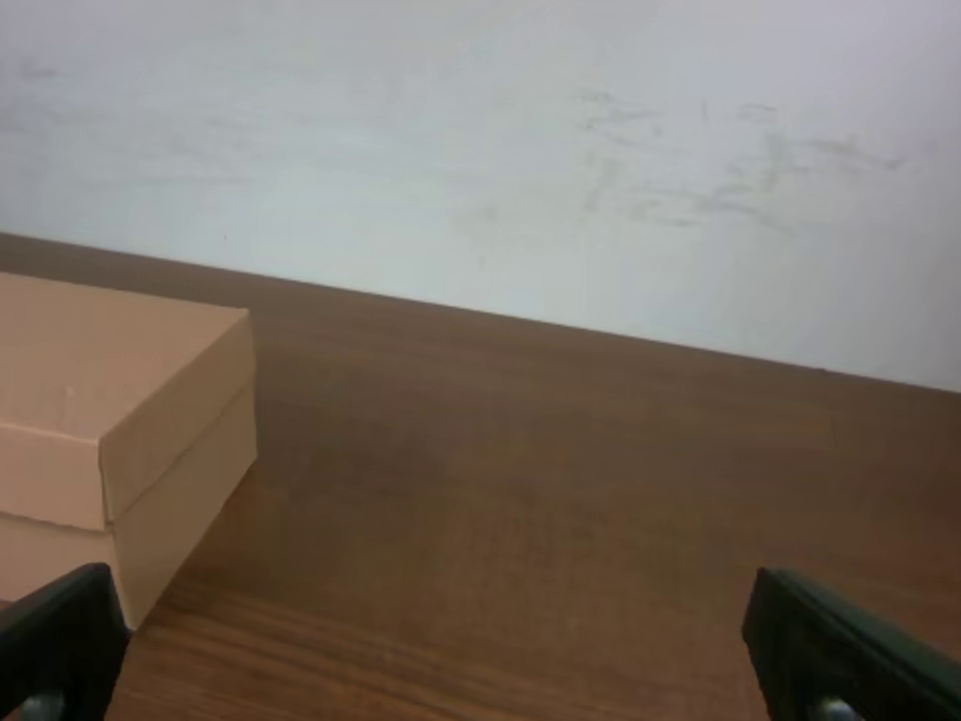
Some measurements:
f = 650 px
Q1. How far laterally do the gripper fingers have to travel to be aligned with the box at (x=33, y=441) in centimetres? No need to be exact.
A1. 15 cm left.

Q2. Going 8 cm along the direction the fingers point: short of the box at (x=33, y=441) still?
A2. Yes.

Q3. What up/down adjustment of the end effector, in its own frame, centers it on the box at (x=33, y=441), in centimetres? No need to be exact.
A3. 6 cm down.

